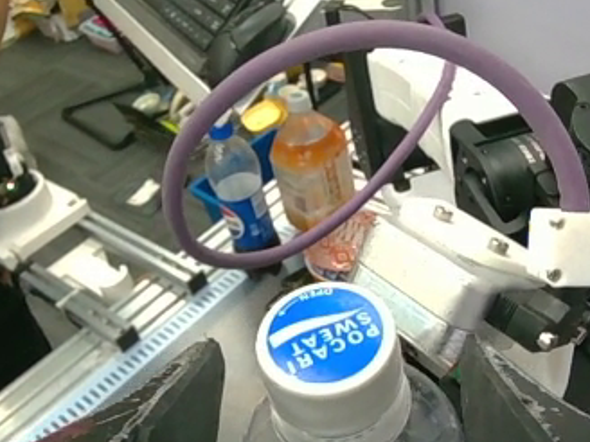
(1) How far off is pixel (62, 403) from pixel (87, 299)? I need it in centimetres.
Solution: ~15.4 centimetres
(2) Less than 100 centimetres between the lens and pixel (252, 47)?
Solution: yes
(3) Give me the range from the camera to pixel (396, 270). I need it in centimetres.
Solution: ~18.3 centimetres
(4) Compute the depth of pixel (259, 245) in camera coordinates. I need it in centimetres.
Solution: ~91.5 centimetres
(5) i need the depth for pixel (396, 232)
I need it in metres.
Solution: ~0.186 metres
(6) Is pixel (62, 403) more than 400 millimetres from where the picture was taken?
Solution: yes
